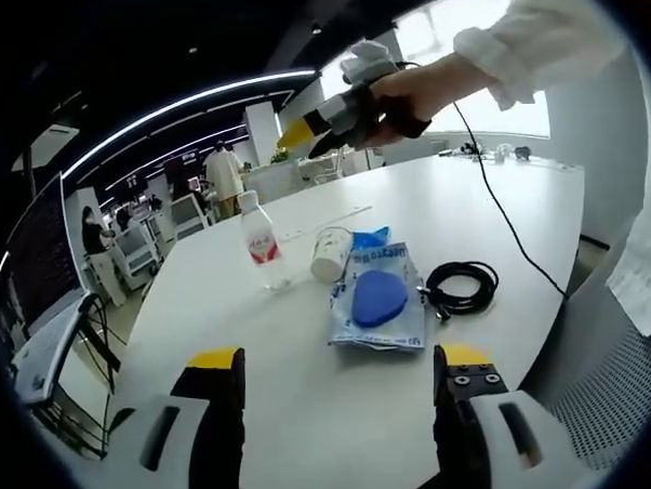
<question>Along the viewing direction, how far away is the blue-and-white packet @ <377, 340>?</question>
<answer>22.7 centimetres</answer>
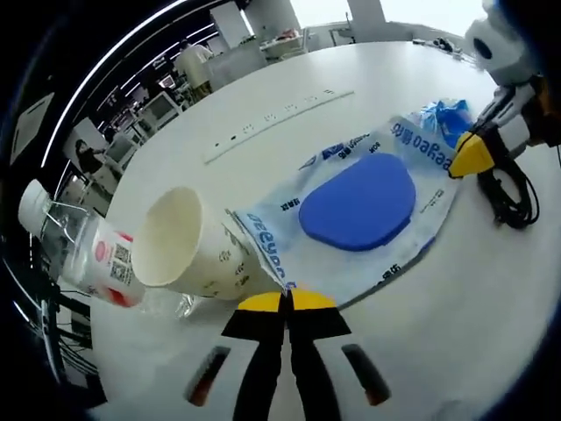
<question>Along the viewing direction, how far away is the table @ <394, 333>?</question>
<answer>8.7 centimetres</answer>
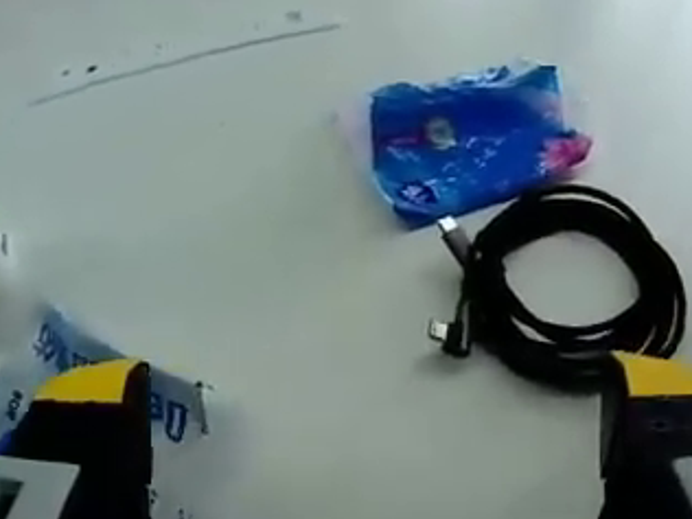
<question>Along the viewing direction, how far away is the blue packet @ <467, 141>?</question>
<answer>25.1 centimetres</answer>
